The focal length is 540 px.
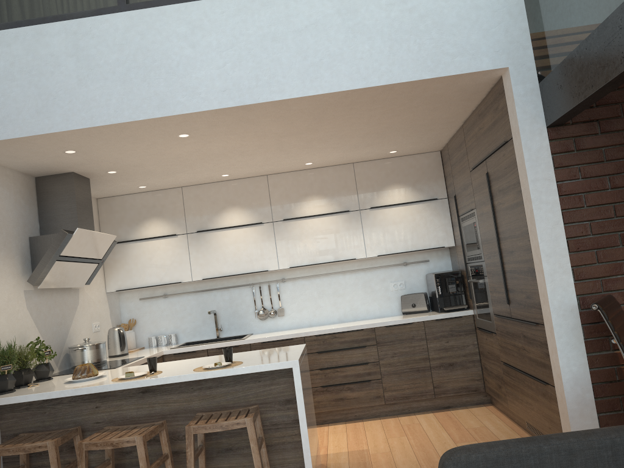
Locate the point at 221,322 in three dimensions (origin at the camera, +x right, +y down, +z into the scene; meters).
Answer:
(-0.93, 0.91, 5.56)

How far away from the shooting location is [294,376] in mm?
3127

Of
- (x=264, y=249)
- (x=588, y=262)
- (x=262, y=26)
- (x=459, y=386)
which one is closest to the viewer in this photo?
(x=588, y=262)

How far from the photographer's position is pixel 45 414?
3.39m

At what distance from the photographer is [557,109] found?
119 inches

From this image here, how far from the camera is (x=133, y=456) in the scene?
3.34 m

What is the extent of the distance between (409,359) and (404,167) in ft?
6.00

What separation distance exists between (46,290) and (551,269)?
3645 mm

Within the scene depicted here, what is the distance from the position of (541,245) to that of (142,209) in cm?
377

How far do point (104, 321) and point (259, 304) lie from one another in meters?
1.50

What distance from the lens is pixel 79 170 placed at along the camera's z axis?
4263 millimetres

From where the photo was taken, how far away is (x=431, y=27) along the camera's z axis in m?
3.27

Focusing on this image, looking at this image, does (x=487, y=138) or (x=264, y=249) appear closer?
(x=487, y=138)

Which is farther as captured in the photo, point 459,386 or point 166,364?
point 459,386

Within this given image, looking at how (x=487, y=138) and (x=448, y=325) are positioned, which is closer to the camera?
(x=487, y=138)

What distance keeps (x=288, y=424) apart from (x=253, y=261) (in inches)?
86.8

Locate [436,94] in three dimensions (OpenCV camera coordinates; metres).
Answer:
(0.82, -0.92, 3.57)

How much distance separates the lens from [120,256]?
535 centimetres

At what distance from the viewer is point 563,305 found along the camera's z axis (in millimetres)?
3096

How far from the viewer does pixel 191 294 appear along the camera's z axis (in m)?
5.60

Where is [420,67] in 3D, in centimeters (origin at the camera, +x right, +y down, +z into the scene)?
(65, -100, 325)

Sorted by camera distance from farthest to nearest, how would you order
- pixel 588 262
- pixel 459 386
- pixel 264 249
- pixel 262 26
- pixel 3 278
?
1. pixel 264 249
2. pixel 459 386
3. pixel 3 278
4. pixel 262 26
5. pixel 588 262

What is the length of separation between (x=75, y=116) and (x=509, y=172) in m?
2.74
